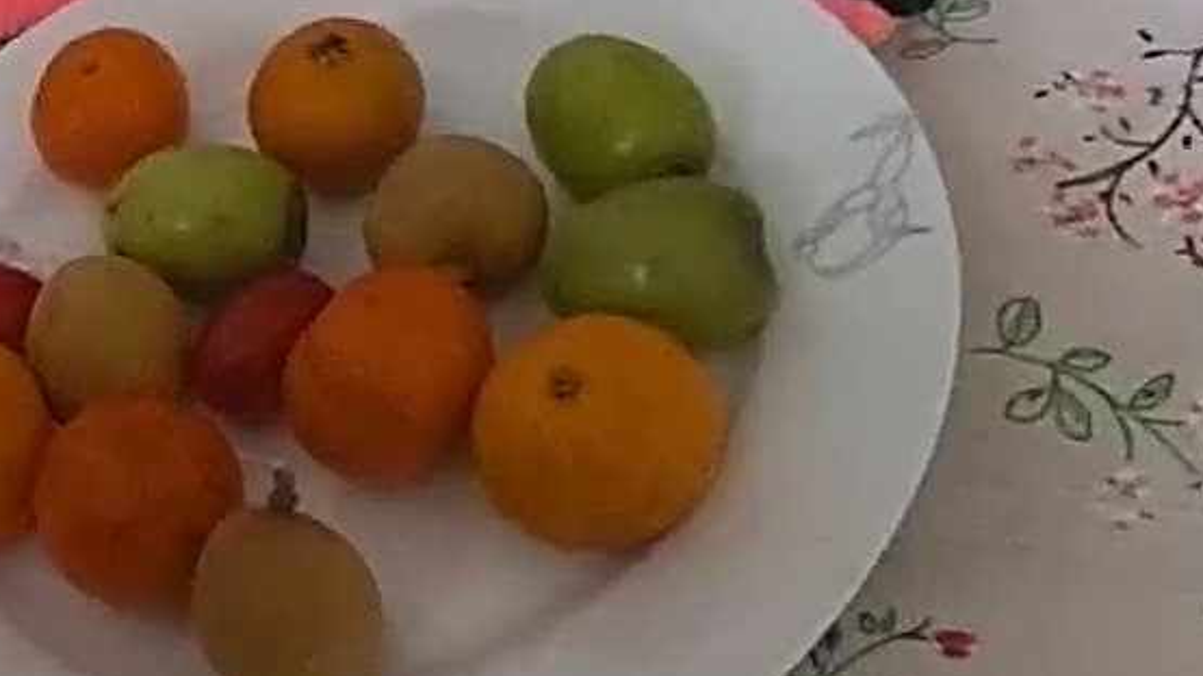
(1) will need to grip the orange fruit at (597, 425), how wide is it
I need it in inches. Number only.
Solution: 1.4
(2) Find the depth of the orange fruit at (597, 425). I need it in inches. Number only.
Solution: 8.6
